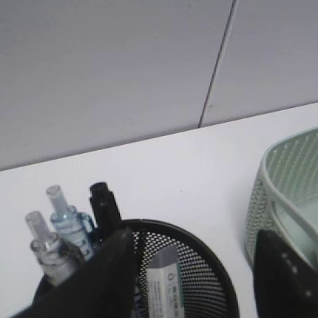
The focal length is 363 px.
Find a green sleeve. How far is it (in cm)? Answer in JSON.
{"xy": [168, 297], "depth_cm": 16.7}
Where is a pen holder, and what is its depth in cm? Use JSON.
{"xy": [201, 290], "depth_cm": 17.1}
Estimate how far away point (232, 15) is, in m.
0.323
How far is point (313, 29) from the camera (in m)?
0.391
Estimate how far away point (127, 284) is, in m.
0.106
